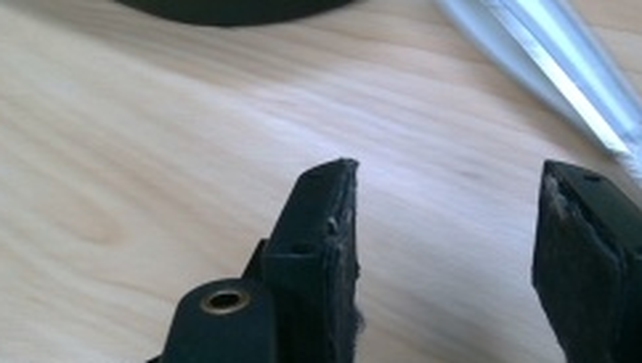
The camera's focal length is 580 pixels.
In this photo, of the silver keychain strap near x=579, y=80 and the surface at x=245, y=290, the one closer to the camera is the surface at x=245, y=290.
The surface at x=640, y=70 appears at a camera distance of 15.0 cm.
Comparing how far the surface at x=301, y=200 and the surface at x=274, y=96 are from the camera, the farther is the surface at x=274, y=96.
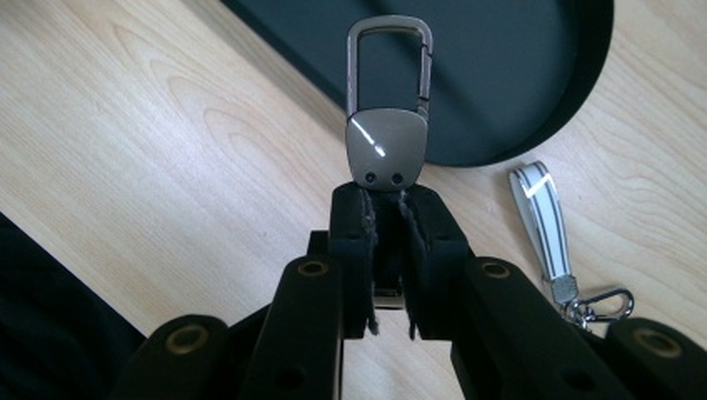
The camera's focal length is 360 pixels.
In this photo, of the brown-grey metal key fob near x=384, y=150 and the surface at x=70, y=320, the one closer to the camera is the brown-grey metal key fob near x=384, y=150.
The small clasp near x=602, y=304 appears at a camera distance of 23.2 cm.
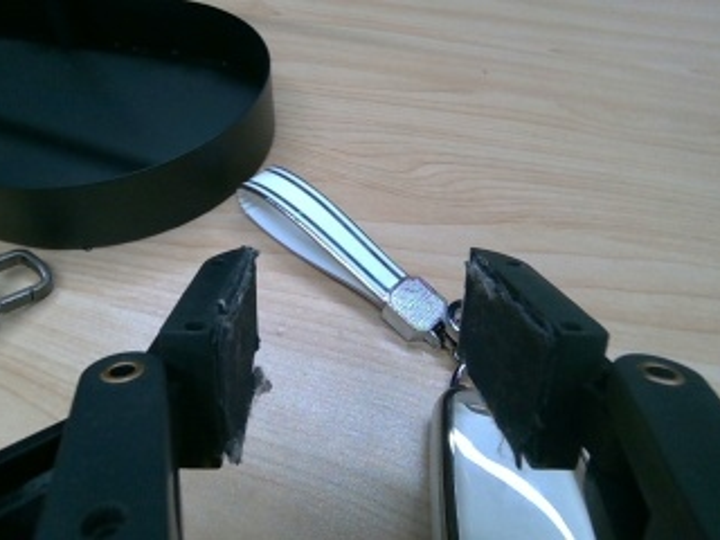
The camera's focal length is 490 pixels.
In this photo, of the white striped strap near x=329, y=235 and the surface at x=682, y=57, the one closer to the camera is the white striped strap near x=329, y=235.
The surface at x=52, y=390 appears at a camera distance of 14.1 cm.
